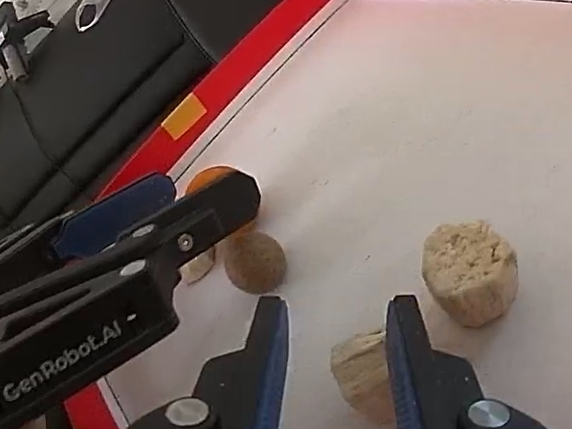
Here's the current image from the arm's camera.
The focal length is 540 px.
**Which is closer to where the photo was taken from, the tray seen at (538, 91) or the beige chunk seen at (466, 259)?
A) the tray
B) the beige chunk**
B

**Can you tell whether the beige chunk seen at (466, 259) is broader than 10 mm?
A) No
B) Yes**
B

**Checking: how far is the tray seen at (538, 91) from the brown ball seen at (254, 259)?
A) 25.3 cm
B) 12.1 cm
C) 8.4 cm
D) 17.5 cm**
B

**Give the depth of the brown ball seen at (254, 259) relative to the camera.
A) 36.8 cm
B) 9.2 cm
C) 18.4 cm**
C

